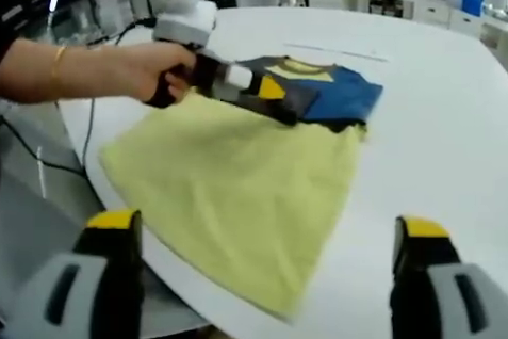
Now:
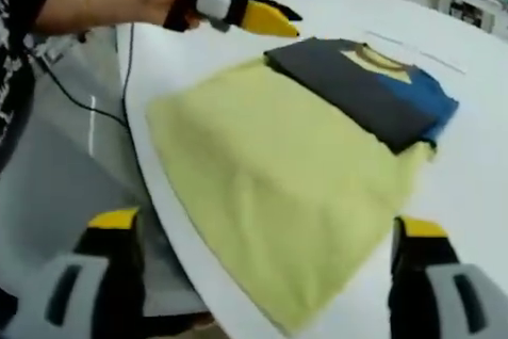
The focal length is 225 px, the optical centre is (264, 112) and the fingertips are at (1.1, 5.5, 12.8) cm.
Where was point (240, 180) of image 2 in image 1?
[199, 194]
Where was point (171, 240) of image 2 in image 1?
[149, 262]
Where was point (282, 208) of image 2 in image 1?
[242, 208]
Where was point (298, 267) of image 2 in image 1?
[270, 256]
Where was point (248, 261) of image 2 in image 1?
[224, 263]
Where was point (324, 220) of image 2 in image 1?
[281, 209]
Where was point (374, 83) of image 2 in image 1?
[299, 88]
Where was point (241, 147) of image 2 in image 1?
[193, 167]
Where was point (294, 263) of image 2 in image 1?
[265, 253]
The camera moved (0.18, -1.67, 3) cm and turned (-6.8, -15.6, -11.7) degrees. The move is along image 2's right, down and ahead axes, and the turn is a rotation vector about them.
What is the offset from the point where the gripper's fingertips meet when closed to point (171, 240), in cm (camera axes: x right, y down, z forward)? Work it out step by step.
Match in image 1: (149, 262)
Lens distortion: too large to triangulate
Depth ~ 18.2 cm
Right of the camera ~ -9.1 cm
Down from the camera ~ 12.6 cm
Offset = (right, down, depth) - fingertips = (-9.1, 12.6, 18.2) - (1.1, 5.5, 12.8) = (-10.2, 7.1, 5.4) cm
Would closing now pinch that exact spot? no
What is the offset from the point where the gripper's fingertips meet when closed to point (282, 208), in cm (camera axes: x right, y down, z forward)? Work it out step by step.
Match in image 1: (242, 208)
Lens distortion: small
Without the rotation = (242, 208) rotated by (6.8, 15.6, 11.7) degrees = (287, 178)
Disparity in y = 178 - 208 = -30 px
Pixels from centre = 178 - 112 = 66 px
Depth = (focal length * move down - pixels from centre * move ahead) / disparity = (225 * (-1.67) - 66 * 3) / (-30) = (-375.75 - 198) / (-30) = -573.75 / (-30) = 19.1 cm
Right of the camera ~ 1.7 cm
Down from the camera ~ 8.7 cm
Offset = (right, down, depth) - fingertips = (1.7, 8.7, 19.1) - (1.1, 5.5, 12.8) = (0.6, 3.2, 6.3) cm
Would closing now pinch that exact spot? no
